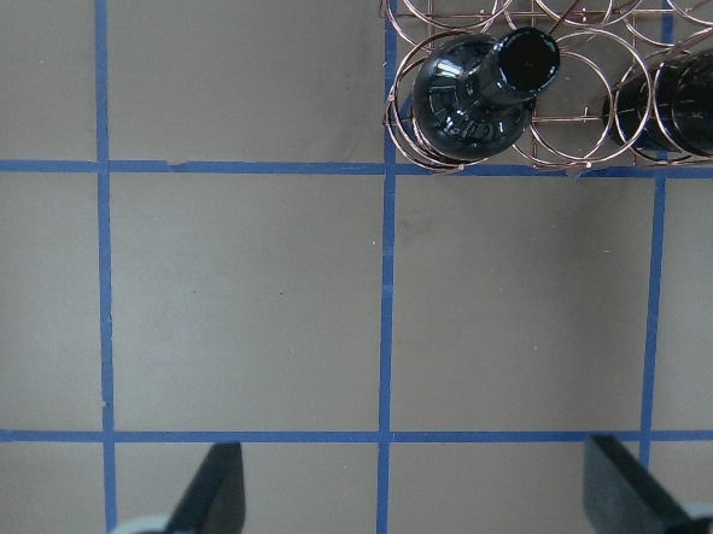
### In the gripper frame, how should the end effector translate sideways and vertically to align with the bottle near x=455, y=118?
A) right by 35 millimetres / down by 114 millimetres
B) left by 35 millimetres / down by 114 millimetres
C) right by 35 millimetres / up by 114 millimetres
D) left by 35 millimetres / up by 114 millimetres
C)

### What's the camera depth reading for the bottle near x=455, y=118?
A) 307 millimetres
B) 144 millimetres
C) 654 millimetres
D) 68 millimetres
A)

